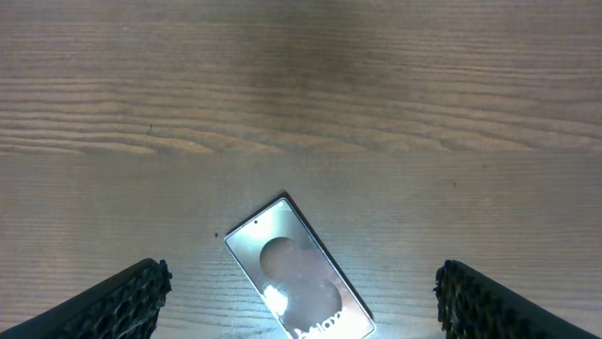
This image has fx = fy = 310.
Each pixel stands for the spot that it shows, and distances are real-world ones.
The Euclidean distance from pixel (x=131, y=299) to pixel (x=544, y=195) measures 39 cm.
Measured point to point, pixel (x=552, y=124) and pixel (x=424, y=278) are 22 cm apart.
Looking at pixel (x=131, y=299) and pixel (x=494, y=273), the one further back is pixel (x=494, y=273).
